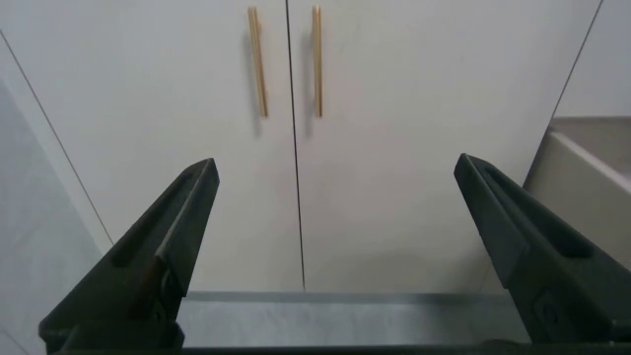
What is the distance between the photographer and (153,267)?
0.076 meters

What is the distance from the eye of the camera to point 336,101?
18.91 inches

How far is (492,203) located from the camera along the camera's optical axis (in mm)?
102

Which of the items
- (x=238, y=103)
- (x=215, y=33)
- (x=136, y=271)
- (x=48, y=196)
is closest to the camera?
(x=136, y=271)

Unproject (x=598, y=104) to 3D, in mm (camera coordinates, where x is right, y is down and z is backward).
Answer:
(433, -122, -470)

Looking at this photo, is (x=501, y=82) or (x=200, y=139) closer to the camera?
(x=501, y=82)

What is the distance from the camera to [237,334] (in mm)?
759

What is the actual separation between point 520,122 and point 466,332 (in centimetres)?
51.3

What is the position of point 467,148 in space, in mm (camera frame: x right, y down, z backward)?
(254, -59, -520)

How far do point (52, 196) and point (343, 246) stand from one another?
546 mm

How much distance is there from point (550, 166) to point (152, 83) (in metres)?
0.642

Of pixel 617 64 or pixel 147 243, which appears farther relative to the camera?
pixel 617 64

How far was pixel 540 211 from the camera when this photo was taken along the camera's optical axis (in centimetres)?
9.0

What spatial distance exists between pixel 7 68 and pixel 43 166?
0.161 metres

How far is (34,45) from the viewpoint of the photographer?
0.440m

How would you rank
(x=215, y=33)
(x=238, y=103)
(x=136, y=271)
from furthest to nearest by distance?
(x=238, y=103) → (x=215, y=33) → (x=136, y=271)

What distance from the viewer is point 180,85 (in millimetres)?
469

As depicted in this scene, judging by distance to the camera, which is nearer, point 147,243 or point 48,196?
point 147,243

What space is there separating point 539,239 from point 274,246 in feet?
1.971

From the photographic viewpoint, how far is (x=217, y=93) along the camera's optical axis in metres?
0.475

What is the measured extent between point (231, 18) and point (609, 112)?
0.582 m

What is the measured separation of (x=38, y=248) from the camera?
0.540 m

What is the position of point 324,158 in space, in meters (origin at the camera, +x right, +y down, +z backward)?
(0.019, -0.044, -0.536)
